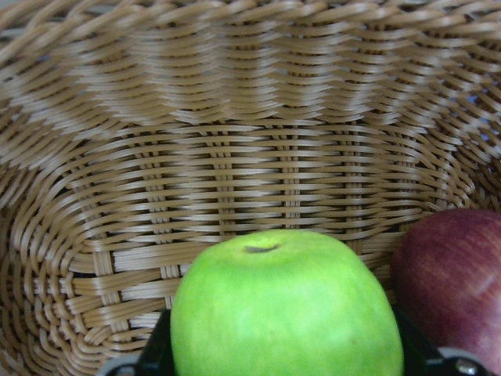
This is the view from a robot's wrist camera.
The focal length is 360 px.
- The red apple at <446, 262> never gets reached by a sideways scan starting at the image centre if the scan goes which way, right or left? Return JSON.
- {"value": "left"}
- Explaining to a person looking back at the camera: is the green apple at <272, 301> on their right or left relative to the red apple at <446, 262>? Return JSON.
- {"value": "right"}
